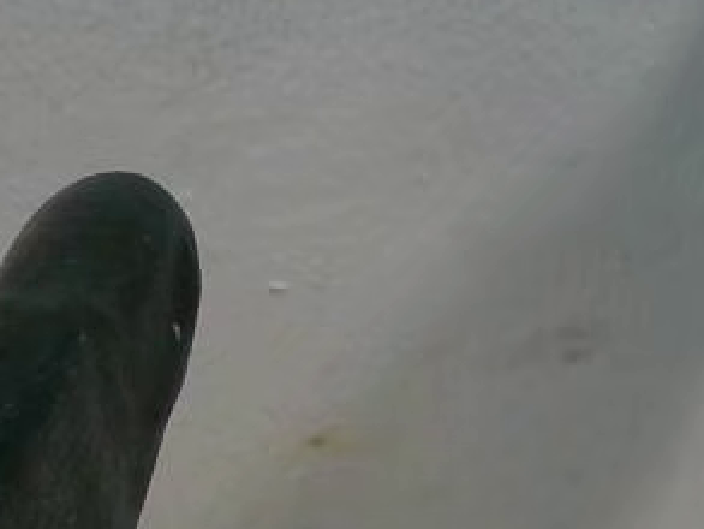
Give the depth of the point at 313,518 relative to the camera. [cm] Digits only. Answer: 30.3
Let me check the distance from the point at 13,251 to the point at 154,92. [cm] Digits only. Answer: 12.3
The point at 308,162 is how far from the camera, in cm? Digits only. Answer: 22.1
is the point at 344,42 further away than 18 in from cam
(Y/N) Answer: N
